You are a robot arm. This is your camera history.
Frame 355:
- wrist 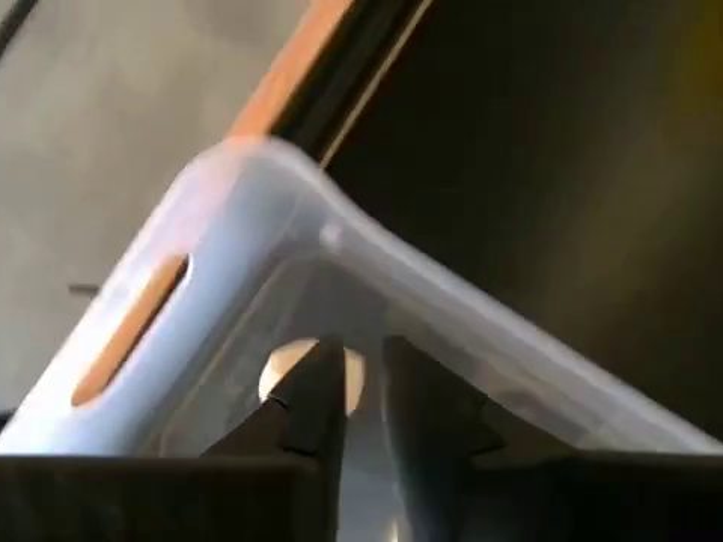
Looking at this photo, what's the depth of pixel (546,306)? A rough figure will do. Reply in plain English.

Close to 19 cm.

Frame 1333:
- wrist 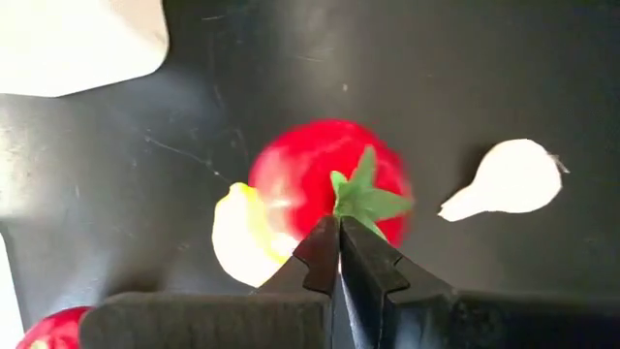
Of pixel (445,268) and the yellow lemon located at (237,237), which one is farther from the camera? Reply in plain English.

Farther: pixel (445,268)

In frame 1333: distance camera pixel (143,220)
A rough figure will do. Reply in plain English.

Around 25 cm.

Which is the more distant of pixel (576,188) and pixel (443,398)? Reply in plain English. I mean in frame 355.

Pixel (576,188), by depth.

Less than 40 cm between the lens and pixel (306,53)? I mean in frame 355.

Yep.

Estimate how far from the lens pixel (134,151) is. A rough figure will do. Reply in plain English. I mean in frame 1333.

Estimated at 25 cm.

